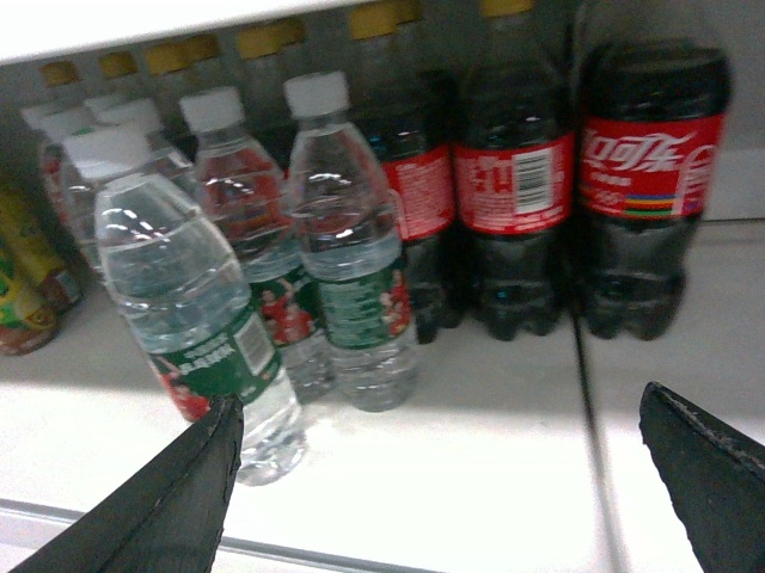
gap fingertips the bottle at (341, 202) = 0.186 m
